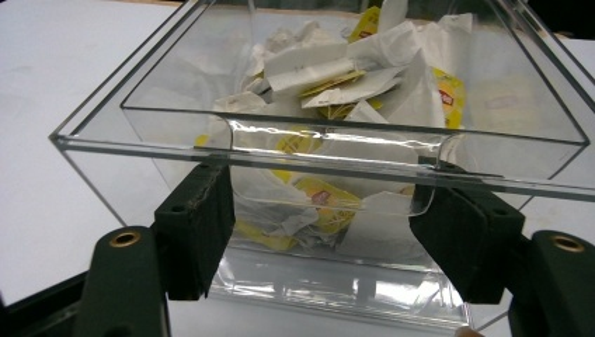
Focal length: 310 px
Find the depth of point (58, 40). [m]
0.368 metres
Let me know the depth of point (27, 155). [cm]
24.2 centimetres
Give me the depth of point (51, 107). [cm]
28.2 centimetres
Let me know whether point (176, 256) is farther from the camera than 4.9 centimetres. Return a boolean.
true
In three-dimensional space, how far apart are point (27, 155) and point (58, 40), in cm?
20.7 centimetres
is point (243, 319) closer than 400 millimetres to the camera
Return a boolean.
true
